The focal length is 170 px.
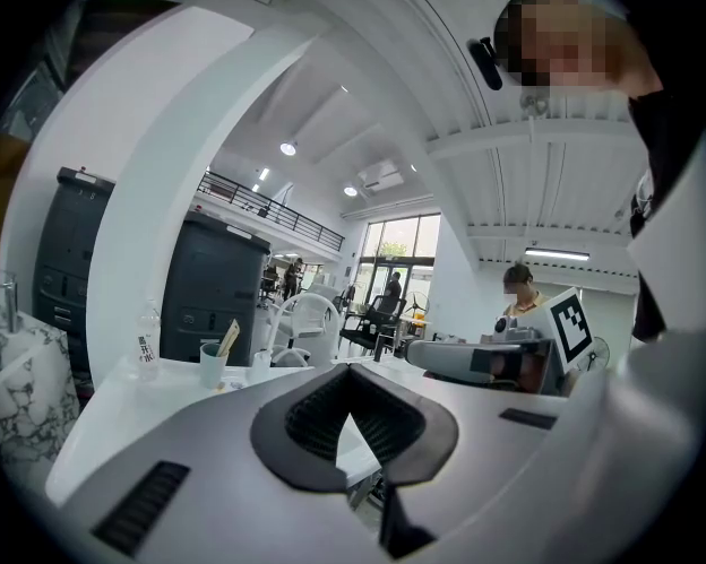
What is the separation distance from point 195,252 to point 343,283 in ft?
20.13

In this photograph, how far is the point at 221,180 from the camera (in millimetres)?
4160

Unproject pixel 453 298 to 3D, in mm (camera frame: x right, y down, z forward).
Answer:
(2596, 443, 4069)

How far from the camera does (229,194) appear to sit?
4.34 metres

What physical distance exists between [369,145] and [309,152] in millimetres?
1985

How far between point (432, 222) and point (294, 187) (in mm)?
4943

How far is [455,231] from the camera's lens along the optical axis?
2.53 metres

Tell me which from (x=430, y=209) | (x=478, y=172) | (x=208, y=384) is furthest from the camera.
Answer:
(x=430, y=209)

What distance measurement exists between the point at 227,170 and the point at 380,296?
6.16 m

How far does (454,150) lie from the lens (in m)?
1.23

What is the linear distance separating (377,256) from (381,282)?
101.7 cm

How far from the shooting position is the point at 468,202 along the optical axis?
6.755ft

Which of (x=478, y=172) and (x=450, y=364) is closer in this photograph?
(x=450, y=364)

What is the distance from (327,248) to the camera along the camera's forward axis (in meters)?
6.76

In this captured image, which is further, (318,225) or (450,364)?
(318,225)

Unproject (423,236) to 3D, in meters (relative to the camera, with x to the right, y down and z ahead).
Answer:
(2.303, -1.472, 5.238)

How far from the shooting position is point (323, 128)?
11.821 ft

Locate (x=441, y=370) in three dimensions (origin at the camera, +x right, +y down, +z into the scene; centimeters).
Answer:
(7.8, 7.7, 13.1)

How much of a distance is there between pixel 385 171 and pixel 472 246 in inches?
140.01

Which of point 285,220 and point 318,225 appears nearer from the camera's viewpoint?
point 285,220

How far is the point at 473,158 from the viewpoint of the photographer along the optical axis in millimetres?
1353

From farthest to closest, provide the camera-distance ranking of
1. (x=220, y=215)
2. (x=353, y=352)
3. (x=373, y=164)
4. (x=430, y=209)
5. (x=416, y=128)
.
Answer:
(x=430, y=209)
(x=373, y=164)
(x=220, y=215)
(x=353, y=352)
(x=416, y=128)

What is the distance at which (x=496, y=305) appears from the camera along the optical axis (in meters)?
3.39
